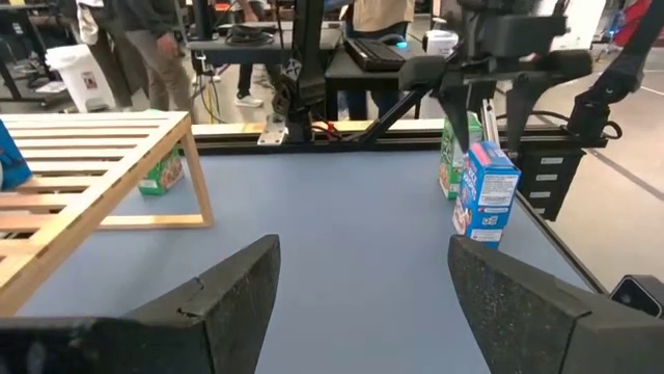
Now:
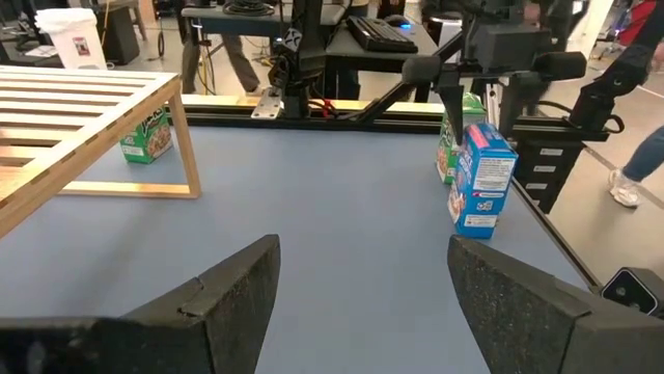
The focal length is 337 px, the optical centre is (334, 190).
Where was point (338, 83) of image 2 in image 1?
[339, 106]
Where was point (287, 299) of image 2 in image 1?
[303, 322]
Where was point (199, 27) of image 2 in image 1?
[203, 59]
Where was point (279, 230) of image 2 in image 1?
[291, 254]
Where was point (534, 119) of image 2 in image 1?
[533, 130]
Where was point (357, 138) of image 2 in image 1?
[360, 159]
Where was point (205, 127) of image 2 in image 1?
[215, 156]
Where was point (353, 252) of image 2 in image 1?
[363, 273]
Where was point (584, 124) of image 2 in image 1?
[582, 131]
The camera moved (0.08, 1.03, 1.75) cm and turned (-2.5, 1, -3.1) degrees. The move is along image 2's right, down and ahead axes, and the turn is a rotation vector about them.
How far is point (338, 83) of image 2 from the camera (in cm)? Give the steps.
In image 1: (339, 106)
Lens distortion: small
With the camera's turn undone = (339, 106) rotated by (2.5, -1, 3.1) degrees = (338, 90)
Parallax in y = 90 - 83 = 7 px, too small to triangulate
Depth by eye ~ 105.9 cm
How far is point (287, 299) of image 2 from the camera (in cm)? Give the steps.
In image 1: (303, 322)
Lens distortion: small
With the camera's turn undone = (303, 322) rotated by (2.5, -1, 3.1) degrees = (291, 304)
Parallax in y = 304 - 299 = 5 px, too small to triangulate
Depth by eye ~ 33.7 cm
